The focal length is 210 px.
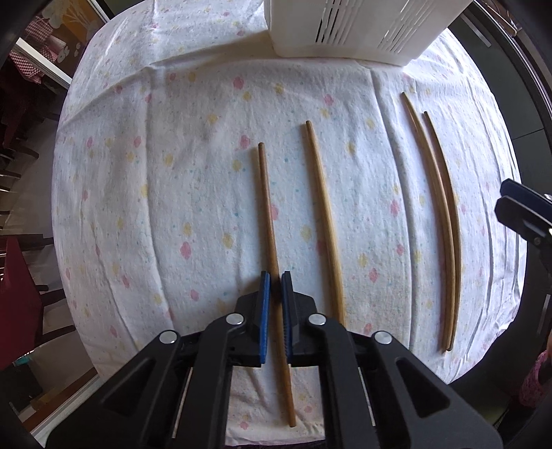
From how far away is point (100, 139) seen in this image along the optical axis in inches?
5.02

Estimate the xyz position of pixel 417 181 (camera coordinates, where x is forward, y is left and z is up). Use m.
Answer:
(0.134, -0.110, 0.035)

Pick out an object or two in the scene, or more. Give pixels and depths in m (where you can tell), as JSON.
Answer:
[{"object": "flowered cloth", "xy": [172, 207], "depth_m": 0.130}, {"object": "white slotted holder", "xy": [345, 31]}]

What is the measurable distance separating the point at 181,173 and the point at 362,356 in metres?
0.142

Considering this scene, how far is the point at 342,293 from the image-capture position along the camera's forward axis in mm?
130

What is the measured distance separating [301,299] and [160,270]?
9.7 cm

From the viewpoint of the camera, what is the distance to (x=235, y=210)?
0.131m

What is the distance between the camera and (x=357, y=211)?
0.436 feet

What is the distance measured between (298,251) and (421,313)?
0.120 metres

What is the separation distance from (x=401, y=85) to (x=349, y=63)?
0.050 meters

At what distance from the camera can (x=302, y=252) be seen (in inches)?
5.19

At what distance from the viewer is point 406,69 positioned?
0.131 metres

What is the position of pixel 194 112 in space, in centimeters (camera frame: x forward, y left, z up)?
(13.0, 5.8, 8.2)

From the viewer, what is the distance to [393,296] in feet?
0.437

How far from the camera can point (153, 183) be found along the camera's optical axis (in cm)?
12.9
